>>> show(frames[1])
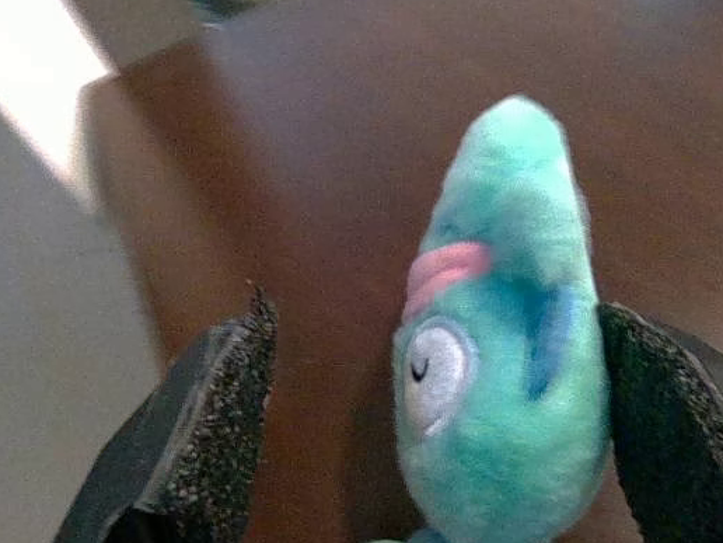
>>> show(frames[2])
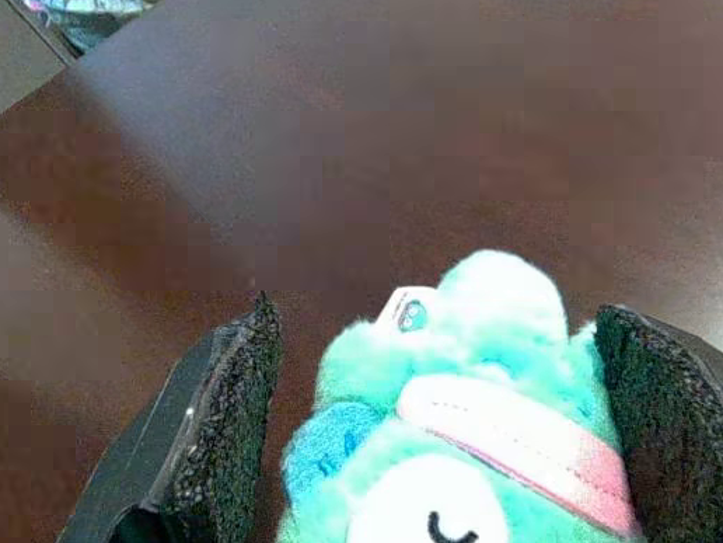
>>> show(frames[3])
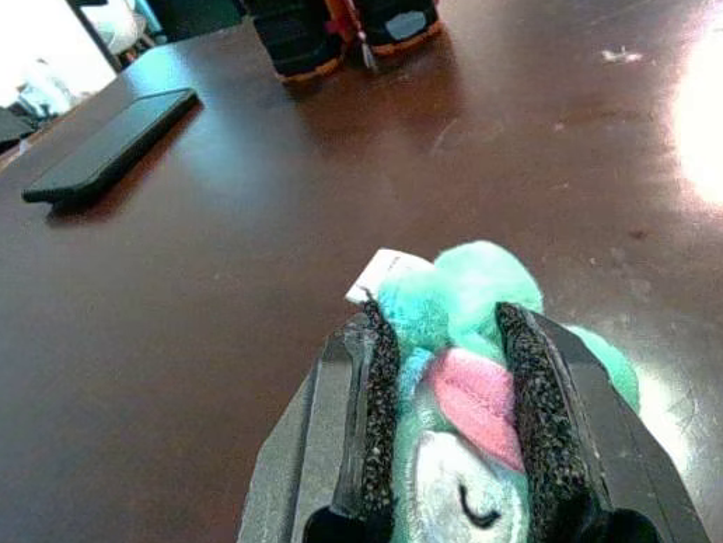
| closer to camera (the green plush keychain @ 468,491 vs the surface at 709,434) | the green plush keychain @ 468,491 |
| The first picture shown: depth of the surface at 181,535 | 7 cm |
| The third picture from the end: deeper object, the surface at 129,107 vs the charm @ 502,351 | the surface at 129,107 |
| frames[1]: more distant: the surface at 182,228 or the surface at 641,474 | the surface at 182,228 |
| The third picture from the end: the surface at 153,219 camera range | 25 cm |
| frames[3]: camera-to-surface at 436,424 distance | 10 cm |
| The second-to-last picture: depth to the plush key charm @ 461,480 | 9 cm |
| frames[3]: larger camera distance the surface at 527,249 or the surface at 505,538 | the surface at 527,249 |
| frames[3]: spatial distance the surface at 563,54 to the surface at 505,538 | 28 cm |
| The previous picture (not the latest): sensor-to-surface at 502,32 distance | 20 cm |
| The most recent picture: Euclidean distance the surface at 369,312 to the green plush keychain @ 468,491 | 4 cm |
